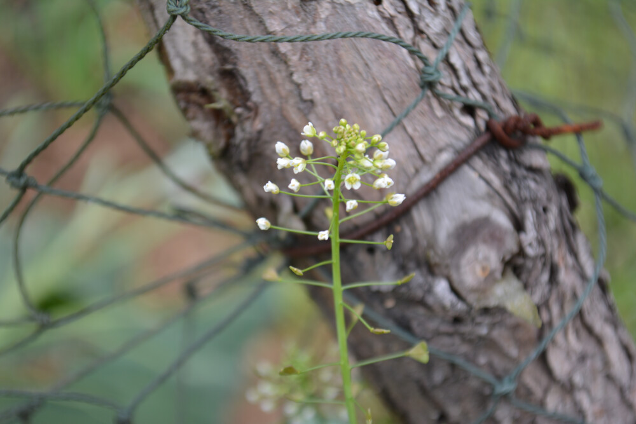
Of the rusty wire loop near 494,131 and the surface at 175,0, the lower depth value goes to the surface at 175,0.
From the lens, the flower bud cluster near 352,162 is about 13.6 cm away.
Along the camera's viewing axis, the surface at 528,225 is 16.9 cm out.
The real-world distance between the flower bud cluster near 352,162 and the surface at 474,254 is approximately 4.7 cm.
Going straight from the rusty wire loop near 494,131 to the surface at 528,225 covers 2.4 cm.
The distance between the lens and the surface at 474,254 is 16.6 cm.
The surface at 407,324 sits 18.1 cm from the camera.
